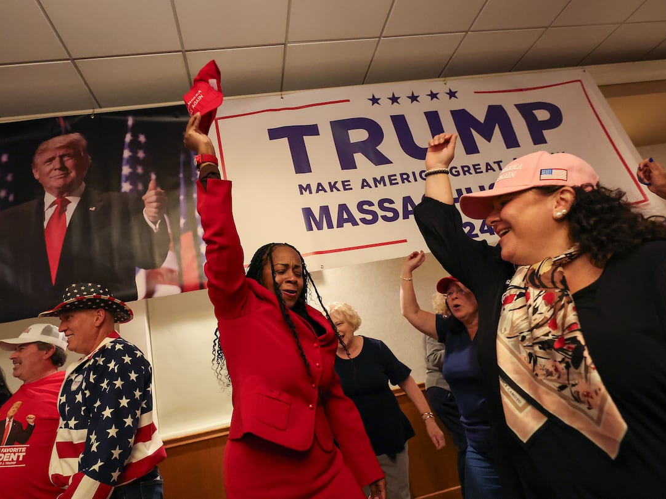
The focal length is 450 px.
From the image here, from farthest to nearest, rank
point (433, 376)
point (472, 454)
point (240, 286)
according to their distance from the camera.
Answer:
point (433, 376) → point (472, 454) → point (240, 286)

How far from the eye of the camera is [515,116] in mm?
3395

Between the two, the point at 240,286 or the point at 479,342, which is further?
the point at 240,286

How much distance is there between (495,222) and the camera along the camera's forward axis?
4.03ft

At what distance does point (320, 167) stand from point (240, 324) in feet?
6.00

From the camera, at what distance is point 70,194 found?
2.78 meters

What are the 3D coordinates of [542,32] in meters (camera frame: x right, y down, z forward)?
(1.52, -1.58, 3.30)

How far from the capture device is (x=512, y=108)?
3.42 meters

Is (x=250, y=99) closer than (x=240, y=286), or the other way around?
(x=240, y=286)

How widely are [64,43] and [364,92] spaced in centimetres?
194

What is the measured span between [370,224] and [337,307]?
58 centimetres

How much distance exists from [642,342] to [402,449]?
199 centimetres

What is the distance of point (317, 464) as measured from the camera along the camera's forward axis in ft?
4.34

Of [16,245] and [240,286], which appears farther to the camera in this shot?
[16,245]

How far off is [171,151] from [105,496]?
6.95ft

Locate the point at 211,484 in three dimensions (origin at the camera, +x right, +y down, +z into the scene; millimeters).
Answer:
(-825, 1596, 2990)

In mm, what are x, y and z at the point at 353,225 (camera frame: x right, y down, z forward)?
(126, -158, 2898)

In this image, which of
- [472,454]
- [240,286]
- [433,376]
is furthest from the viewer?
[433,376]

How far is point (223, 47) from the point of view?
9.17ft

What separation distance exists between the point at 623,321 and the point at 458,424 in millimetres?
2147

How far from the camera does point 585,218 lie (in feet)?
3.33

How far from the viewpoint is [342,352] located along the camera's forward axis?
266 centimetres

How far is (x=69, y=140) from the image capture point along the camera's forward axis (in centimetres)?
290
